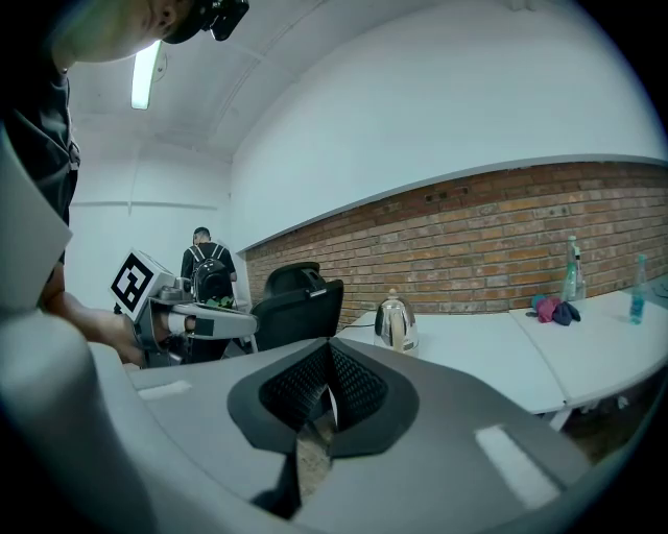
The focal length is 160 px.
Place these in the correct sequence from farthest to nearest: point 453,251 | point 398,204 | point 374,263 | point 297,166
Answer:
point 297,166, point 374,263, point 398,204, point 453,251

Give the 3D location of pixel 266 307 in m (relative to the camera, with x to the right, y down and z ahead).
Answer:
(-0.225, 0.163, 0.513)

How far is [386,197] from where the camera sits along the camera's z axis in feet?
2.959

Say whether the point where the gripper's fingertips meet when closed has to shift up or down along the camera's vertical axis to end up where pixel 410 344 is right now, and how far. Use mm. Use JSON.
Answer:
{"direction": "down", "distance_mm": 226}

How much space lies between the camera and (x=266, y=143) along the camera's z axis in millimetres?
1517

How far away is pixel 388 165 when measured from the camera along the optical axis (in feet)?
2.434

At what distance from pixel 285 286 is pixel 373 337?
0.448m

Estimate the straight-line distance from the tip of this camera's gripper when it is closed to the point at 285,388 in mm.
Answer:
50

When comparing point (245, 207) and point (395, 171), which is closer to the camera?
point (395, 171)

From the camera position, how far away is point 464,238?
653mm

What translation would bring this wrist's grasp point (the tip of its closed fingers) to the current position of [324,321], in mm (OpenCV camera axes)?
(-32, 258, 659)

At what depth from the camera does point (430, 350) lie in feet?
1.522

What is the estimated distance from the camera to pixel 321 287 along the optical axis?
0.644 meters

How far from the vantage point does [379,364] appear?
0.214 ft

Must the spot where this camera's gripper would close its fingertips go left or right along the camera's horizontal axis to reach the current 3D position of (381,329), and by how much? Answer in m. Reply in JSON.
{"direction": "right", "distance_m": 0.178}

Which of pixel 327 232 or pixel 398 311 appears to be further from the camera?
pixel 327 232

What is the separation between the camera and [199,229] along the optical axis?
56.28 inches

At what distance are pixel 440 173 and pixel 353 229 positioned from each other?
0.622 meters

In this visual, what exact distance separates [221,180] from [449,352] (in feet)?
10.800

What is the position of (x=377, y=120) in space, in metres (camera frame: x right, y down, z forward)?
(0.273, -0.837, 0.745)

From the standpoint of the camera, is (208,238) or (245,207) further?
(245,207)

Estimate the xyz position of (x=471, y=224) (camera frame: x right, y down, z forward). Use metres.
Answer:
(0.694, -0.176, 0.629)

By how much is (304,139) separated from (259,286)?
176.6 centimetres

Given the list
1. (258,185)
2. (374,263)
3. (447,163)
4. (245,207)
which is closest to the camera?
(447,163)

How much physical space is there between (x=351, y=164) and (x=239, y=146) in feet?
8.181

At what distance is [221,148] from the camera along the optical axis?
80.88 inches

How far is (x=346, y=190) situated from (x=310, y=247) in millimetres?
588
